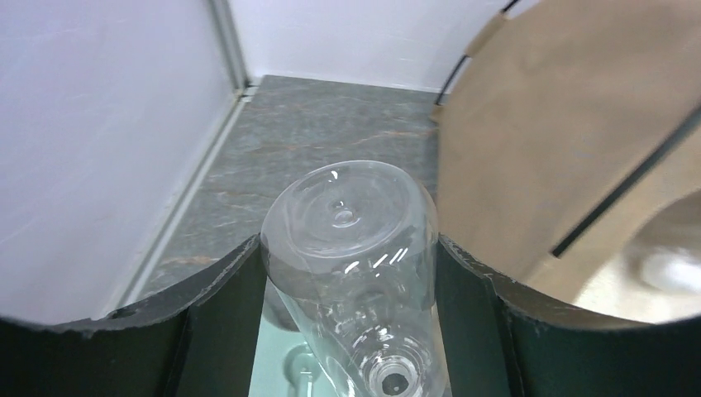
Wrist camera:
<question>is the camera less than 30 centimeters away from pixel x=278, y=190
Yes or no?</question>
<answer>no</answer>
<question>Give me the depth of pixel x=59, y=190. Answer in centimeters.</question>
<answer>35.4 centimeters</answer>
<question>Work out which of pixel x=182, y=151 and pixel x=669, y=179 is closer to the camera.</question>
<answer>pixel x=669, y=179</answer>
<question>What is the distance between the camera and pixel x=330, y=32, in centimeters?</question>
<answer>58.9 centimeters</answer>
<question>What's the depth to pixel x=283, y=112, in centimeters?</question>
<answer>59.4 centimeters</answer>
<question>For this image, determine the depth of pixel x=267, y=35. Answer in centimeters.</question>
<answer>61.0 centimeters</answer>
